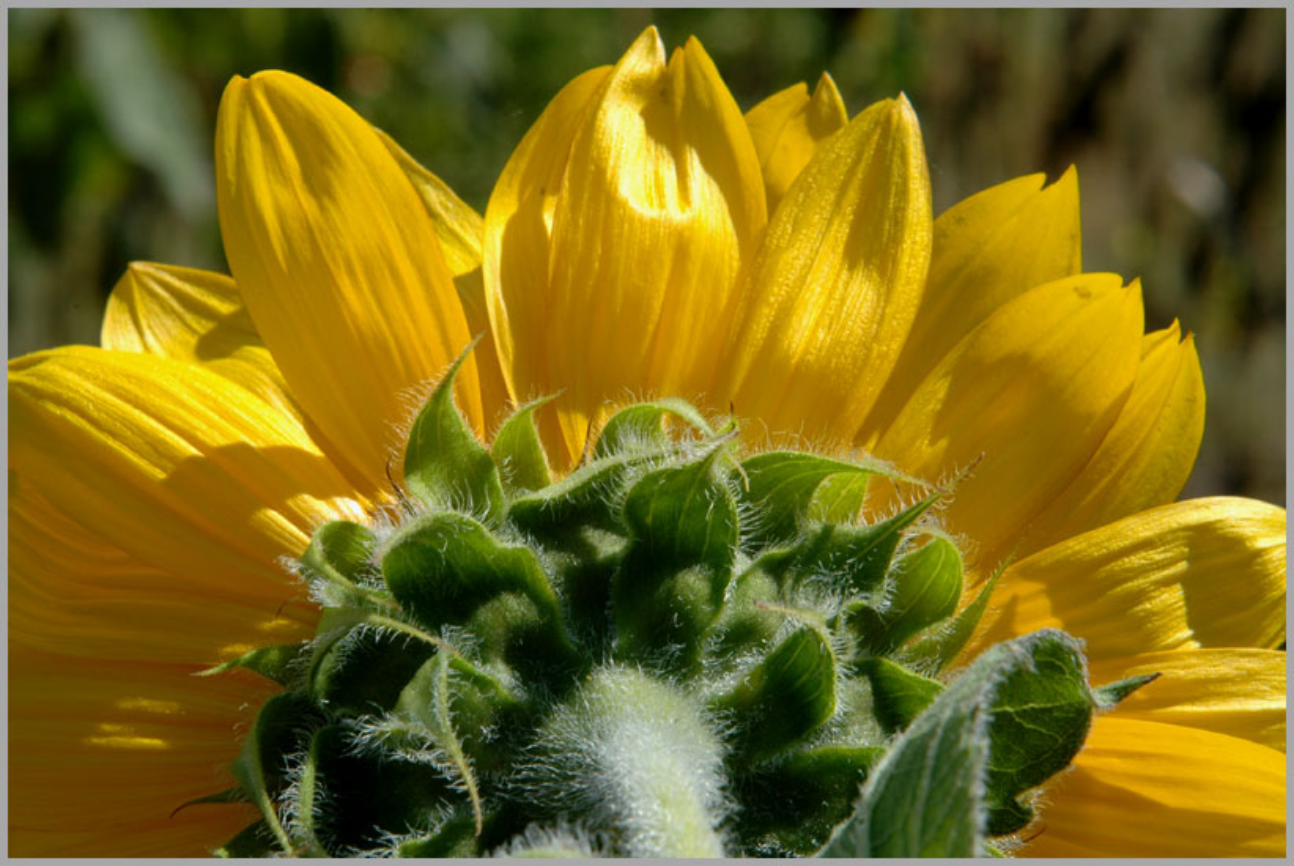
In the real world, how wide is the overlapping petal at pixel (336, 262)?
2.0 cm.
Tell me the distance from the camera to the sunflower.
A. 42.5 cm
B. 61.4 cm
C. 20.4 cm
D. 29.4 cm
C
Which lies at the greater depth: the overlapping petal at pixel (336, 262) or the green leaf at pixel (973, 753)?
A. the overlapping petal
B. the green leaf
A
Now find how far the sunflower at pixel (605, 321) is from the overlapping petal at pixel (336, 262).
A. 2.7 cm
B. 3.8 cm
A
